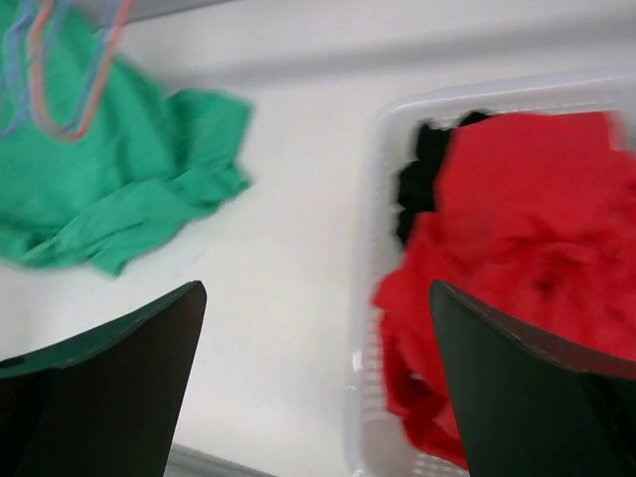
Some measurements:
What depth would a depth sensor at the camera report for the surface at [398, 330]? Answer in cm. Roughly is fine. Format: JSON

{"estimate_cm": 31}

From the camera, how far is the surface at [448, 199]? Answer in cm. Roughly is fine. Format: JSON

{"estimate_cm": 31}

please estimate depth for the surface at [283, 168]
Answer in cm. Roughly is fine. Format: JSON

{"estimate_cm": 53}

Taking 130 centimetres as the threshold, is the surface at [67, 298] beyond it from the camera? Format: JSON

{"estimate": false}

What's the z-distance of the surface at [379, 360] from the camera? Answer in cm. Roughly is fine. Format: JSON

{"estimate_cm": 33}

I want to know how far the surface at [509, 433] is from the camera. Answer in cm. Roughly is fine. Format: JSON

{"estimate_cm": 9}

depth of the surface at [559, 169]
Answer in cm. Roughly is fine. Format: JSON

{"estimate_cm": 28}

